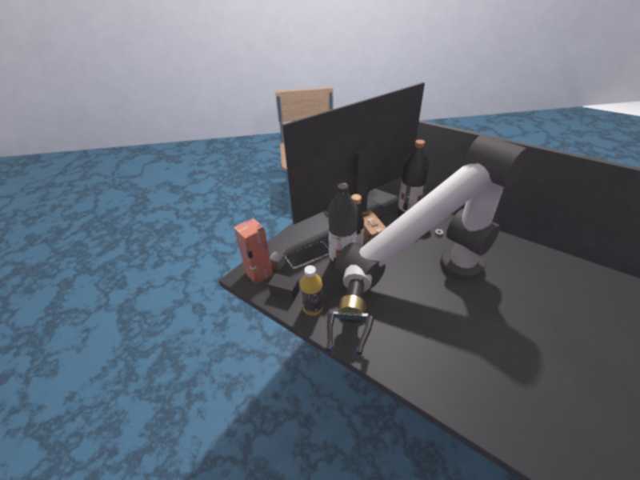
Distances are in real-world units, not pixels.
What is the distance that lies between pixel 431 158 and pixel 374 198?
291 millimetres

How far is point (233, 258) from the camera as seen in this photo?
7.868 ft

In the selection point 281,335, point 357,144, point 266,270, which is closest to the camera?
point 266,270

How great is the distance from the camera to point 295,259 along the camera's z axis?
3.947 feet

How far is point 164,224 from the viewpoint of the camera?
272.7cm

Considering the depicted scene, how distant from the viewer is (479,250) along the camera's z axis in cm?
100.8

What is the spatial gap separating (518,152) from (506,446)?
667mm

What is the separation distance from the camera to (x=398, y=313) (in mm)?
1025

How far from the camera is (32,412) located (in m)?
1.642

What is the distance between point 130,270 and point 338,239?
1.867m

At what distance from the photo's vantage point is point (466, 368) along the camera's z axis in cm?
88.7

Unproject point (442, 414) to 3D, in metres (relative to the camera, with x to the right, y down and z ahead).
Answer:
(0.287, 0.406, 0.804)

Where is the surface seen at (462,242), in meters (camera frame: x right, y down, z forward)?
(0.432, 0.006, 1.042)

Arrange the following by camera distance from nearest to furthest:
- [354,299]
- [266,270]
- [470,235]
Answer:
[354,299], [470,235], [266,270]

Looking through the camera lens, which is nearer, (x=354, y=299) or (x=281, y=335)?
(x=354, y=299)

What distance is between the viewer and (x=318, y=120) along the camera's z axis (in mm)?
1056

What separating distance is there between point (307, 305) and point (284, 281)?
4.57 inches

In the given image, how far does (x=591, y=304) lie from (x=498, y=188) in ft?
1.581

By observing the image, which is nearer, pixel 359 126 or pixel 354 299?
pixel 354 299

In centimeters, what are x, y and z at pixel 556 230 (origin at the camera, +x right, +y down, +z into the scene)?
(89.9, -3.5, 131.0)

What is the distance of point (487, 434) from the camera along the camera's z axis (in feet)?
2.518

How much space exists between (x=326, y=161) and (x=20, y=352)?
2023mm

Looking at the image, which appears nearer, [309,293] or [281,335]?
[309,293]
